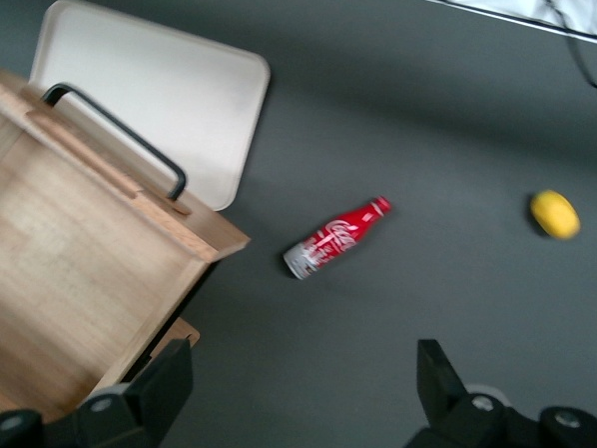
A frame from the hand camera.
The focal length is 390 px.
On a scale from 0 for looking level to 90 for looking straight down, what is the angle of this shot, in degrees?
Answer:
84
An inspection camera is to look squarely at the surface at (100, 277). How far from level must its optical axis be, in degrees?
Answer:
85
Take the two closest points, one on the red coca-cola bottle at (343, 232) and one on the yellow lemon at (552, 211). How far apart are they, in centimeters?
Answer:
23.1
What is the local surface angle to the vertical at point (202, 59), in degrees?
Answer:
90
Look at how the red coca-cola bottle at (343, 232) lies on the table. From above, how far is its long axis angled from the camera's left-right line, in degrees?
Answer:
34
